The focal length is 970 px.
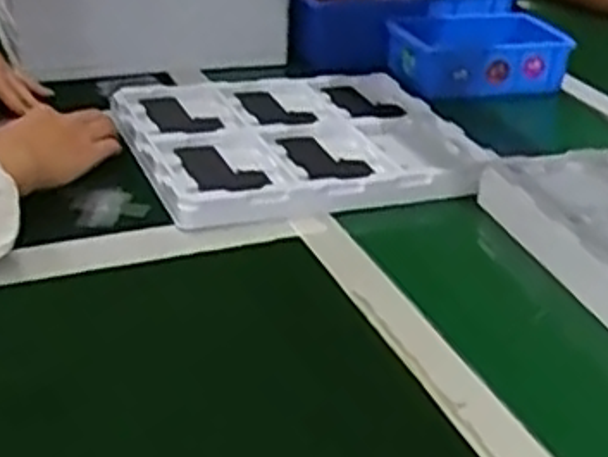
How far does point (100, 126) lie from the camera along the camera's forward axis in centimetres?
92.4

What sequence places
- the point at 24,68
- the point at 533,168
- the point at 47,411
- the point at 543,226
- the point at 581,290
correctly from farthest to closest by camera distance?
the point at 24,68 > the point at 533,168 > the point at 543,226 > the point at 581,290 > the point at 47,411

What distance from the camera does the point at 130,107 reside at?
1.018m

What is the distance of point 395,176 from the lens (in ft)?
2.795

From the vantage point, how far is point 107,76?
3.866 ft

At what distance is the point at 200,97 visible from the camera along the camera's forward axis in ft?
3.406

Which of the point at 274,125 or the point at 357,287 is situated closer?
the point at 357,287

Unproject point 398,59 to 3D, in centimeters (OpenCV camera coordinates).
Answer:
(11.5, -20.4, 117.4)

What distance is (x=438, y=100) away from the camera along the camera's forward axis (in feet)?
3.485

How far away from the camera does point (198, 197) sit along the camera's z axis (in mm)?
814

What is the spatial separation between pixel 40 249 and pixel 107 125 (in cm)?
19.7

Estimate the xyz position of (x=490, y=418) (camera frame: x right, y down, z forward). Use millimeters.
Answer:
(114, 116, 587)

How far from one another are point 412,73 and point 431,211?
1.173ft

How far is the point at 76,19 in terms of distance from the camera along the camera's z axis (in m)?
1.128

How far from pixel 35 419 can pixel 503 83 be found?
0.707m

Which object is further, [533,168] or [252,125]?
[252,125]

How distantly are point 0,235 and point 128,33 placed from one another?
487 millimetres

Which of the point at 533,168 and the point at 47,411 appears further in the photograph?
the point at 533,168

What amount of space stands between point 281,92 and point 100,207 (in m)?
0.302

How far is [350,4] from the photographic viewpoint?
3.900ft

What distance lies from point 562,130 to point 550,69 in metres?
0.090

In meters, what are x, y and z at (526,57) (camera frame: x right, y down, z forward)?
(0.262, -0.201, 1.138)

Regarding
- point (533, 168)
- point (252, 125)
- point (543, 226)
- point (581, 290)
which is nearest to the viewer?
point (581, 290)
